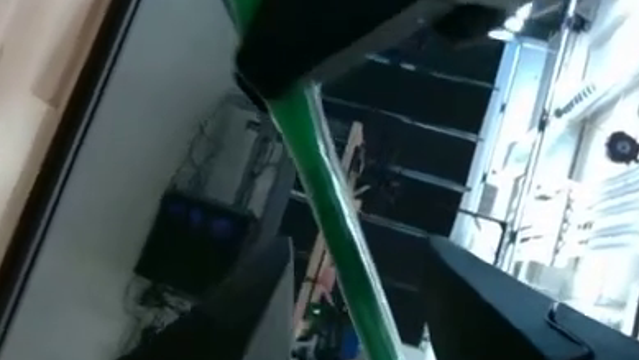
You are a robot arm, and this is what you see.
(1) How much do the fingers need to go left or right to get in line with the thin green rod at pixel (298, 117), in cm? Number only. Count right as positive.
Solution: -1.5
